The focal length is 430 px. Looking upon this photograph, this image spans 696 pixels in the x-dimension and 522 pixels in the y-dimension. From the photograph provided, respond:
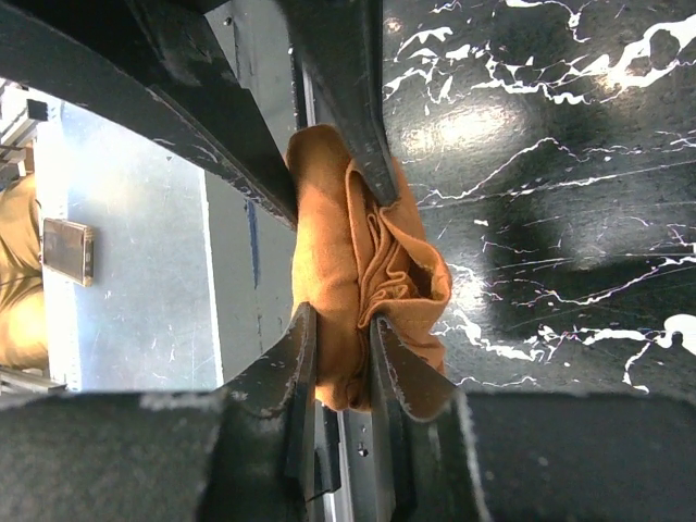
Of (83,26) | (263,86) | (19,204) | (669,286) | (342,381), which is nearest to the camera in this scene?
(83,26)

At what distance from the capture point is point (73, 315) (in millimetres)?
596

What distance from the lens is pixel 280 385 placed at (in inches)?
3.15

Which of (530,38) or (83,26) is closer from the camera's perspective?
(83,26)

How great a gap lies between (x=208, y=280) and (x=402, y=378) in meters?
0.34

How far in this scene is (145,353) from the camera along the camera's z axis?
0.47 meters

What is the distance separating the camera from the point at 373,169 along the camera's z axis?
131 millimetres

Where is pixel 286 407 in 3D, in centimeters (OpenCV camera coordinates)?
(-1.0, 2.2, 6.6)

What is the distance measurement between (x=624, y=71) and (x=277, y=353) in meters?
0.21

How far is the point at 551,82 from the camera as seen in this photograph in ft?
0.71

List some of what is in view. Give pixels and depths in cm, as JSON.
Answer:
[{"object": "underwear", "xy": [326, 218], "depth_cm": 14.1}]

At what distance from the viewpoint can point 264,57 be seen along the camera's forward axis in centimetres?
34.1

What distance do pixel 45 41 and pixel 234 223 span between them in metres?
0.29

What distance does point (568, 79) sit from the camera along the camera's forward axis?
0.694 ft

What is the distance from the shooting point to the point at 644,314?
0.20 metres

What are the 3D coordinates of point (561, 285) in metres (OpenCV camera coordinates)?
(0.107, 0.010, 0.217)

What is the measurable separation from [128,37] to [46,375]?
0.78 m

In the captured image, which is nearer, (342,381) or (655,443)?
(655,443)
